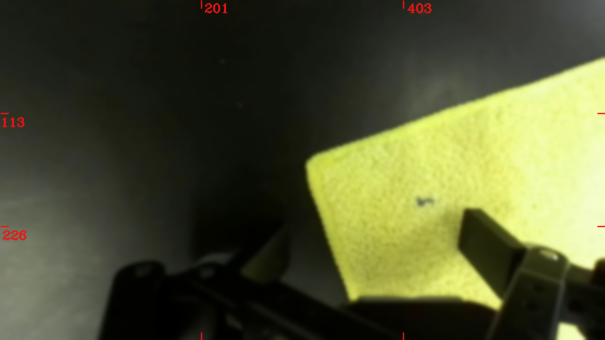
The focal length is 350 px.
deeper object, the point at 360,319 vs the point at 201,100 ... The point at 201,100.
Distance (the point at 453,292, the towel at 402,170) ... 66 millimetres.
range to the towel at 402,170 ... 152 millimetres.
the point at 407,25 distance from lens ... 148 millimetres.
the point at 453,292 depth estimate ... 165 millimetres.
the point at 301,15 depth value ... 140 millimetres.
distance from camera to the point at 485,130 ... 159 millimetres.
